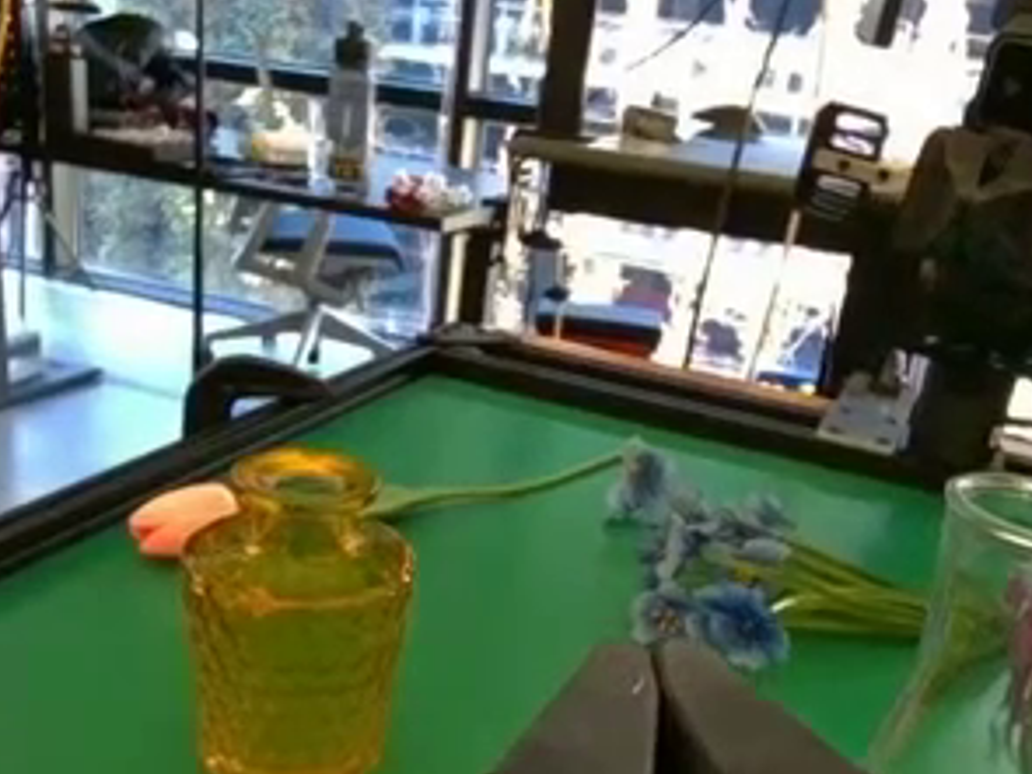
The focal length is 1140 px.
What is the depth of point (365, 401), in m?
0.74
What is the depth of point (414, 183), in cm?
215.5
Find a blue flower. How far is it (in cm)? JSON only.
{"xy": [736, 625], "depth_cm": 46.0}
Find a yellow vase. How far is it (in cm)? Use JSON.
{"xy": [295, 572], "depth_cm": 34.4}
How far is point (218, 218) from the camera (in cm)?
357.7
